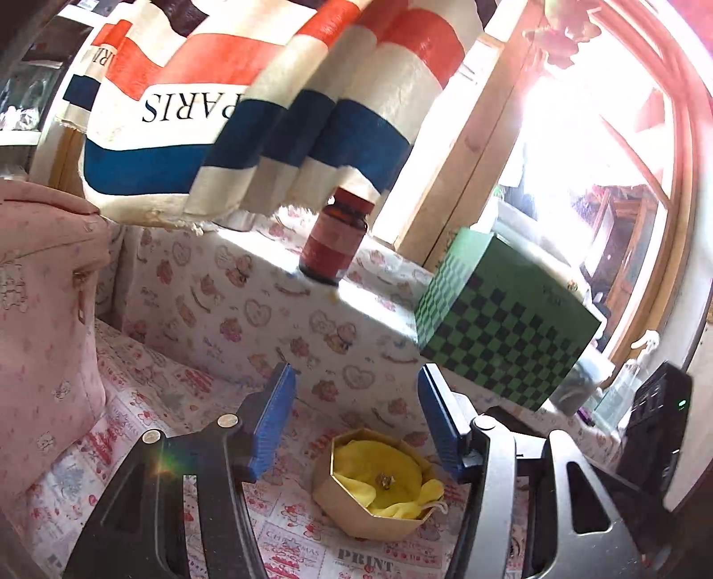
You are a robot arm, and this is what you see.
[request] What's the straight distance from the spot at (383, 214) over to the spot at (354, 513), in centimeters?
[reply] 40.8cm
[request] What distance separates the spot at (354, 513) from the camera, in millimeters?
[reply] 169mm
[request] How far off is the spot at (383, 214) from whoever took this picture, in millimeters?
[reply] 432mm
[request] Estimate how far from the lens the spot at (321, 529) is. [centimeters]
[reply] 16.9cm
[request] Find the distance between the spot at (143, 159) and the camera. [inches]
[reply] 8.6in
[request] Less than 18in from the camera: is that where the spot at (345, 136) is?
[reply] yes
